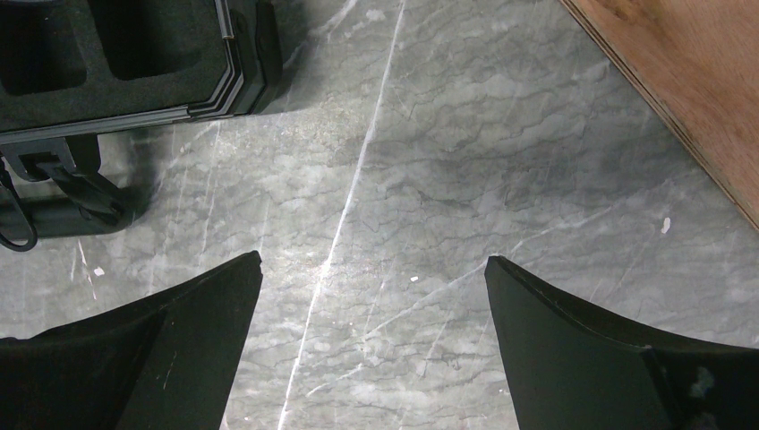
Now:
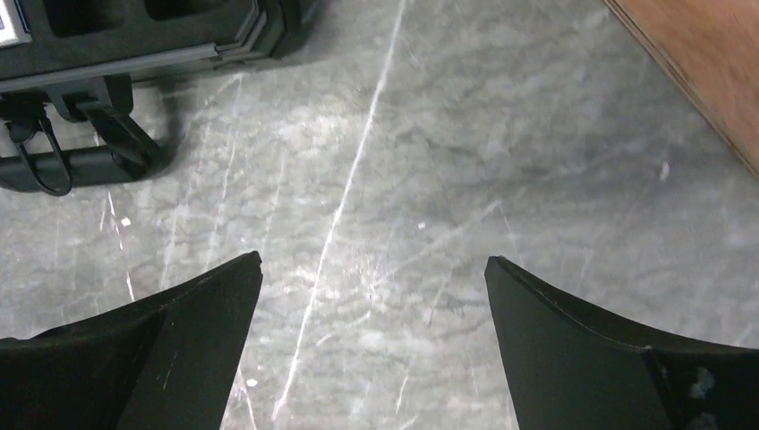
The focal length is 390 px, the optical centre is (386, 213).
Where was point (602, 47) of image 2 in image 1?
[603, 100]
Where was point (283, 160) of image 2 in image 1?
[266, 211]
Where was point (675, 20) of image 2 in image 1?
[679, 77]
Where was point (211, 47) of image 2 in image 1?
[183, 110]
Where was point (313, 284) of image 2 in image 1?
[301, 336]
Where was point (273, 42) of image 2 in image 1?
[252, 100]
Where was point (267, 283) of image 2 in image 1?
[253, 335]
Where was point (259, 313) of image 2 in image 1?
[244, 365]
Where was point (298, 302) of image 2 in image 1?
[286, 354]
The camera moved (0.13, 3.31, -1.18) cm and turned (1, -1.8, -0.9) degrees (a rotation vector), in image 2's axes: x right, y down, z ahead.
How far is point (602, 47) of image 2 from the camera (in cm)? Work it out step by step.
In image 1: (603, 100)
Lens distortion: small
Without the rotation = (603, 100) rotated by (-1, 1.8, 0.9) degrees = (620, 109)
Shift in y = 109 − 47 = 62 px
Pixels from centre = 109 − 213 = -104 px
Depth = (focal length × move down − pixels from centre × move ahead) ÷ shift = (390 × 3.31 − (-104) × (-1.18)) ÷ 62 = (1290.9 − 122.72) ÷ 62 = 1168.18 ÷ 62 = 18.8 cm
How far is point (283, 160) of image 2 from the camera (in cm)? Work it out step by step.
In image 1: (266, 211)
Lens distortion: small
Without the rotation = (266, 211) rotated by (-1, 1.8, 0.9) degrees = (279, 216)
Shift in y = 216 − 160 = 56 px
Pixels from centre = 216 − 213 = 3 px
Depth = (focal length × move down − pixels from centre × move ahead) ÷ shift = (390 × 3.31 − 3 × (-1.18)) ÷ 56 = (1290.9 − (-3.54)) ÷ 56 = 1294.44 ÷ 56 = 23.1 cm
